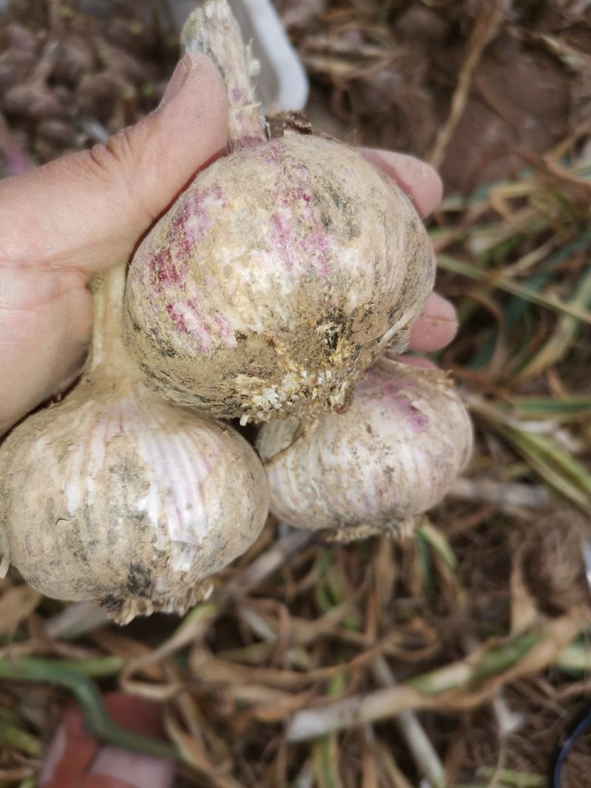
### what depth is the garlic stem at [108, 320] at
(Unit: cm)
20.5cm.

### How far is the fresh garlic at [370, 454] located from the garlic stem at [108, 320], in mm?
73mm.

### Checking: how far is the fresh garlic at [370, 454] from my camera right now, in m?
0.199m.

